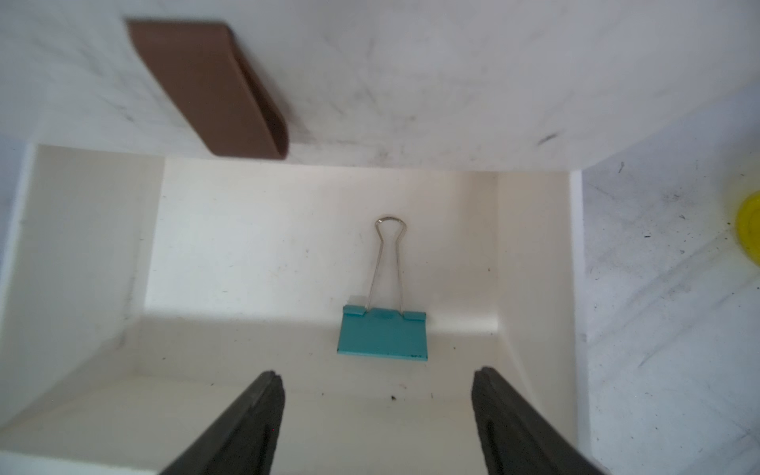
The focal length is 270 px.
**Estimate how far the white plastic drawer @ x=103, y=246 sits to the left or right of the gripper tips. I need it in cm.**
It comes to 15.0 cm left.

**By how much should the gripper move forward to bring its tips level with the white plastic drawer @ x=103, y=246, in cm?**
6.3 cm along the approach axis.

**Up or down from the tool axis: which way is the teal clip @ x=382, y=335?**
Move down.

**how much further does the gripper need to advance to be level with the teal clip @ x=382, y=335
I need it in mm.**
52 mm ahead.

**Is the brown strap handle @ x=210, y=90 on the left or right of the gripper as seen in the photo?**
Should be left.

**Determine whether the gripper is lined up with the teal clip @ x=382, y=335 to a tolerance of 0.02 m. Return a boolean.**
False

